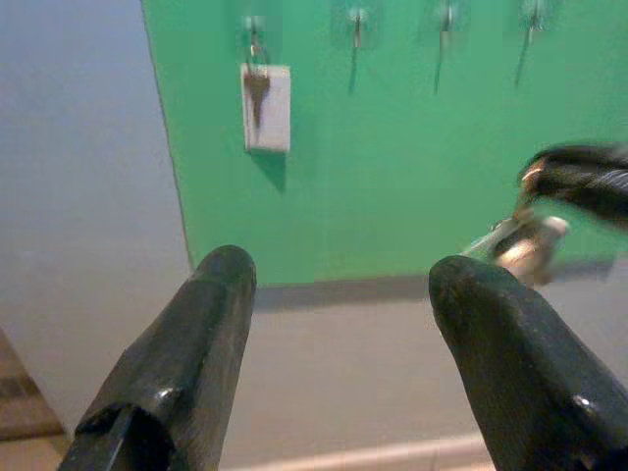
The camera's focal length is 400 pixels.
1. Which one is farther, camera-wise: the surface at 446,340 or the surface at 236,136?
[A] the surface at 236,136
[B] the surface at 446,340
[A] the surface at 236,136
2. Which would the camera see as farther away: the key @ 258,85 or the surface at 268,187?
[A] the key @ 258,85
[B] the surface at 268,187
[B] the surface at 268,187
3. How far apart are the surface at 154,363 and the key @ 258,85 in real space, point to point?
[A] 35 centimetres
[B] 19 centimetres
[A] 35 centimetres
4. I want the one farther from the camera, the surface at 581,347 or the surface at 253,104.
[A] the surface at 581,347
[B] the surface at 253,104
[B] the surface at 253,104
